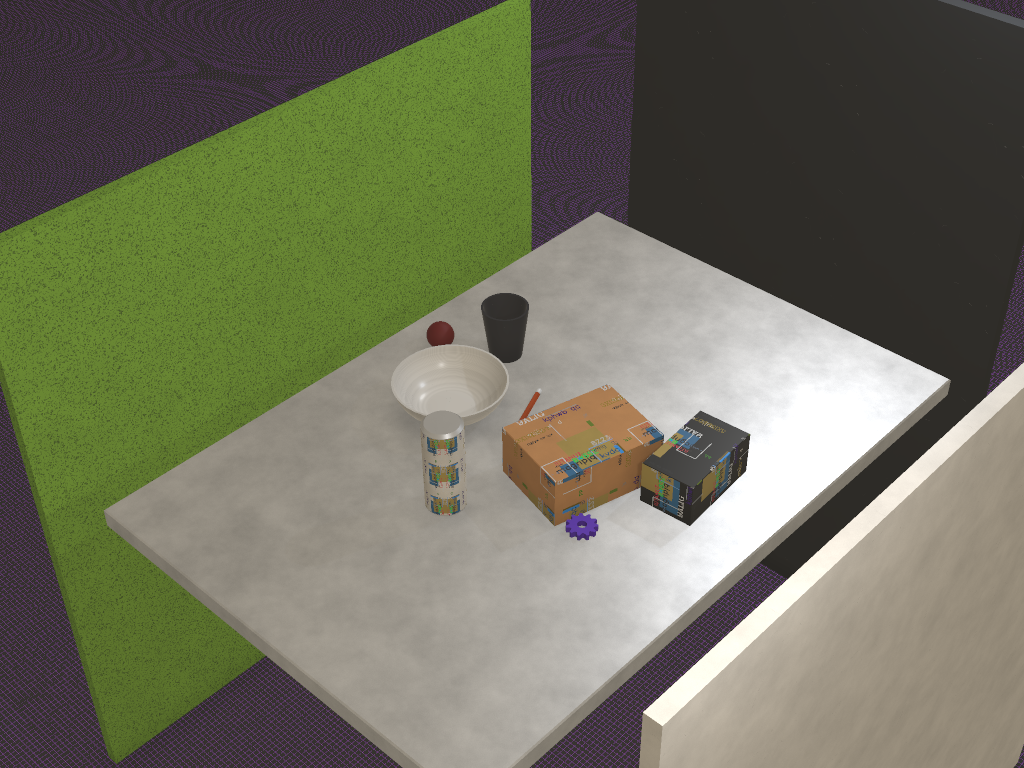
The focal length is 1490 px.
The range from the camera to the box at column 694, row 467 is 6ft.
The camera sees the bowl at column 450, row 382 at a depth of 7ft.
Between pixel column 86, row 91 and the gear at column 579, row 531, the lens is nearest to the gear at column 579, row 531.
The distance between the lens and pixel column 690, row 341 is 7ft.
